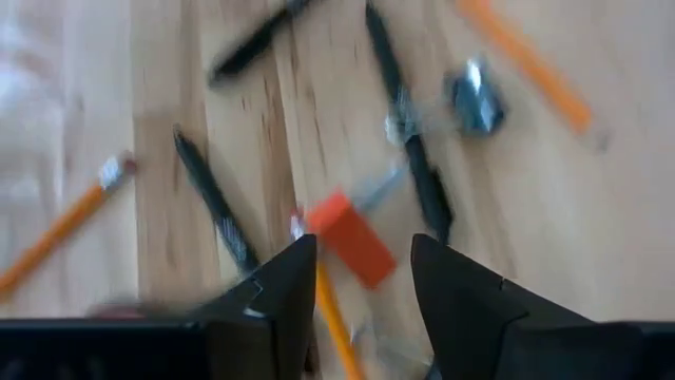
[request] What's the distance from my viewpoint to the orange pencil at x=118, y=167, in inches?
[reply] 7 in
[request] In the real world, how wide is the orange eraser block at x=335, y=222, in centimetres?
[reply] 2 cm
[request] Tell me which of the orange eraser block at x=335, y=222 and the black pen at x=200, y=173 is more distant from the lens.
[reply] the black pen
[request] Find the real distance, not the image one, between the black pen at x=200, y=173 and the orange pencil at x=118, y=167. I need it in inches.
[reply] 2 in
